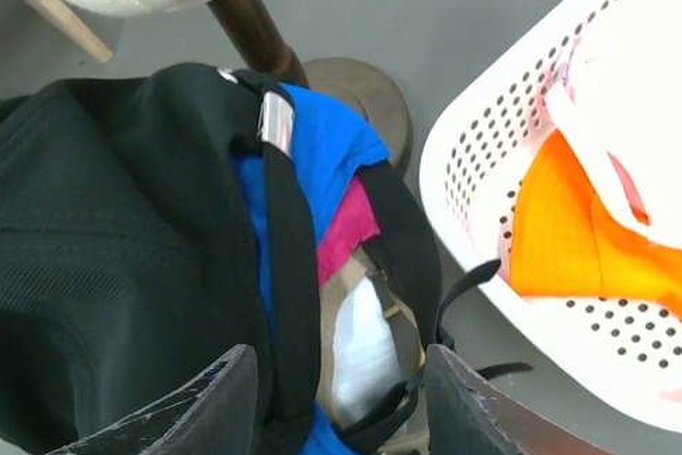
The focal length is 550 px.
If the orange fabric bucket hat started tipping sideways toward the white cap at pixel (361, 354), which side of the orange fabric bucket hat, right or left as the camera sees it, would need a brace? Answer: left
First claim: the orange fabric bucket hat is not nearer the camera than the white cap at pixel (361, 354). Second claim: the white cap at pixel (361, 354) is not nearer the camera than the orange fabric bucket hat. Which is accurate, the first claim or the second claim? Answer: the first claim
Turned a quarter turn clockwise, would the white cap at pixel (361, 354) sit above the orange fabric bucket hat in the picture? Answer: yes
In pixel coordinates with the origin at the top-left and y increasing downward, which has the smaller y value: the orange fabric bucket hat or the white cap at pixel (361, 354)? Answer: the orange fabric bucket hat
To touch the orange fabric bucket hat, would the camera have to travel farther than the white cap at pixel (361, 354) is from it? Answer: yes
